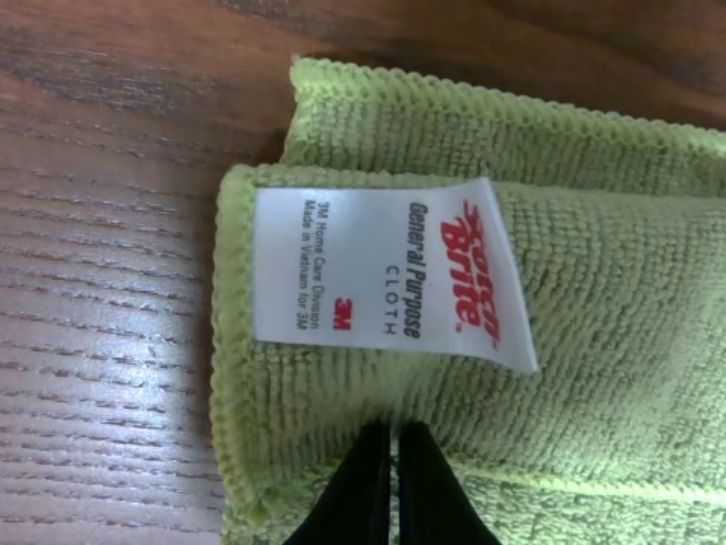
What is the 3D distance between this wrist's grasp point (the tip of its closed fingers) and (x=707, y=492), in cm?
7.0

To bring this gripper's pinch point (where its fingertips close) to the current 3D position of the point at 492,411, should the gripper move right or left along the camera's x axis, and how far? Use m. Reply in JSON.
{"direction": "right", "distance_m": 0.020}

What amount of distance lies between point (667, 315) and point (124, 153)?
9.8 cm

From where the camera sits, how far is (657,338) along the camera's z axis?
0.291 ft

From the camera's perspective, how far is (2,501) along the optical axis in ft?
0.30

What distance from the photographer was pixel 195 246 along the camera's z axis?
0.08m

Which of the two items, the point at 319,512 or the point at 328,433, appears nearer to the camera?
the point at 319,512

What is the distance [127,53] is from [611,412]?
0.341 feet

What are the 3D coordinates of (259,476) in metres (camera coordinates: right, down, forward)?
(-0.018, 0.036, 0.086)

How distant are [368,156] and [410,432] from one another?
0.157 ft

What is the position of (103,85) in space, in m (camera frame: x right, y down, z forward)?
(-0.040, -0.029, 0.077)

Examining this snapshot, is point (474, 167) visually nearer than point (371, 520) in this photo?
No

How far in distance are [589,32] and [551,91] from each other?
0.01 m

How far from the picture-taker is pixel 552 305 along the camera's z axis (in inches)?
3.34

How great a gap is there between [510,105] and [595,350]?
0.153 feet

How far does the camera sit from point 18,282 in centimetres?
8.3

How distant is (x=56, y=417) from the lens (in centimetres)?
8.9

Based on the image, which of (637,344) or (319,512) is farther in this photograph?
(637,344)

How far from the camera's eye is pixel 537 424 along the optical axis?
3.55 inches

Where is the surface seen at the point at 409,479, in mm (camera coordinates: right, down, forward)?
(7, 31, 72)

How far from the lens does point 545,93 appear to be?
82 millimetres

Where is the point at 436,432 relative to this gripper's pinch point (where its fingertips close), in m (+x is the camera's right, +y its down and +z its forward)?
(0.009, -0.004, -0.005)

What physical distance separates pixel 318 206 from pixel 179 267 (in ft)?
0.09

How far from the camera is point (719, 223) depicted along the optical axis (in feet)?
0.28

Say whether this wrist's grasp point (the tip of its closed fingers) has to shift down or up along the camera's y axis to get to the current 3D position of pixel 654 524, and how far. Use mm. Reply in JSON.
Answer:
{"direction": "down", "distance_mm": 20}
